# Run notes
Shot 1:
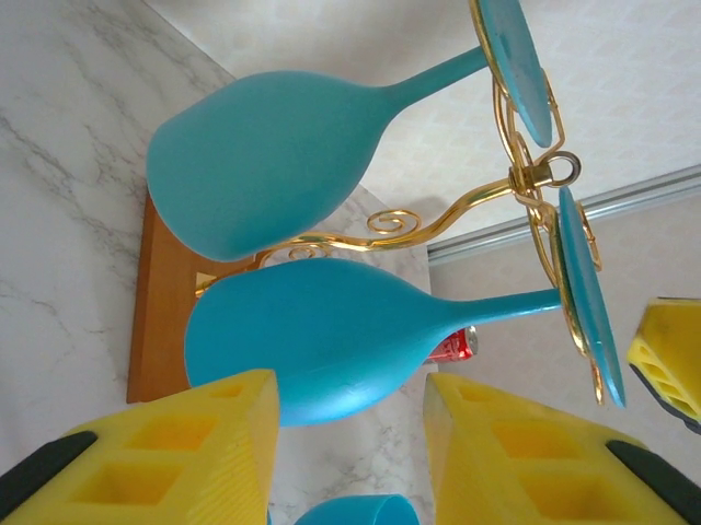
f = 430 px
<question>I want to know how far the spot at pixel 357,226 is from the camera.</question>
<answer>0.726 m</answer>
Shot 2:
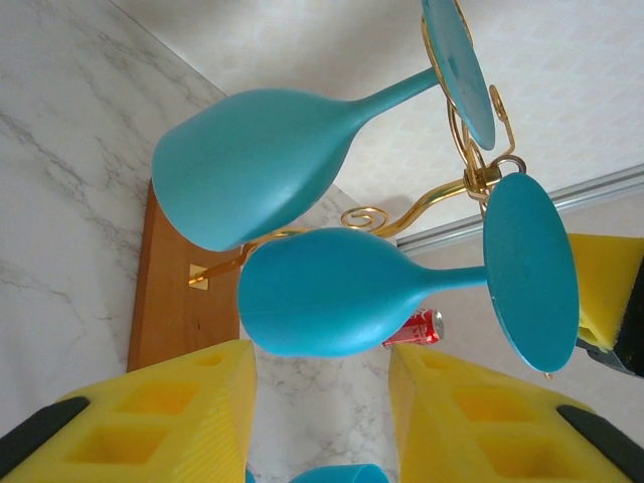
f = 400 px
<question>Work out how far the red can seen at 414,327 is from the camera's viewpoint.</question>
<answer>0.713 m</answer>
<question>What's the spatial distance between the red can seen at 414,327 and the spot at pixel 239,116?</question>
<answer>0.601 m</answer>
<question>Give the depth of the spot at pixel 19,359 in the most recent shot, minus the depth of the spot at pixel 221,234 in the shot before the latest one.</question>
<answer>0.096 m</answer>
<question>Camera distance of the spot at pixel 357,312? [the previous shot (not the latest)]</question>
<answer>0.176 m</answer>
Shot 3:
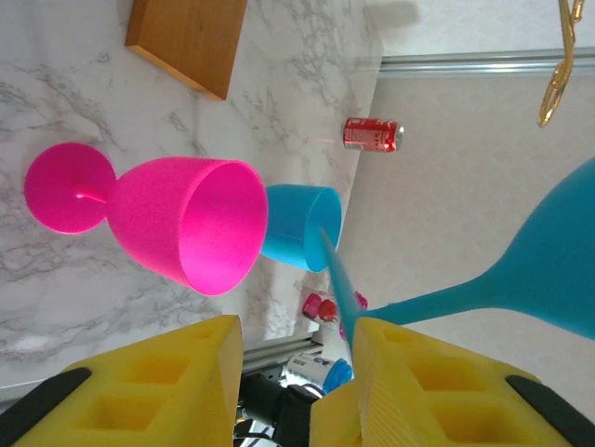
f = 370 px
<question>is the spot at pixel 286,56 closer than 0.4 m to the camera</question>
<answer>no</answer>
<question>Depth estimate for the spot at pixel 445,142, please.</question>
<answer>0.849 m</answer>
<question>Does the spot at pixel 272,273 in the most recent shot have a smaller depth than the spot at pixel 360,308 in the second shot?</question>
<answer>no</answer>
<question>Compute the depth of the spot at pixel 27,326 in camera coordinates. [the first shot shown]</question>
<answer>0.298 m</answer>
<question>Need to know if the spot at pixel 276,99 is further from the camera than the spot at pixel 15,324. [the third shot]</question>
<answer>yes</answer>
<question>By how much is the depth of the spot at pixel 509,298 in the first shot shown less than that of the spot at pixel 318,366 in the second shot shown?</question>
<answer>0.418 m</answer>
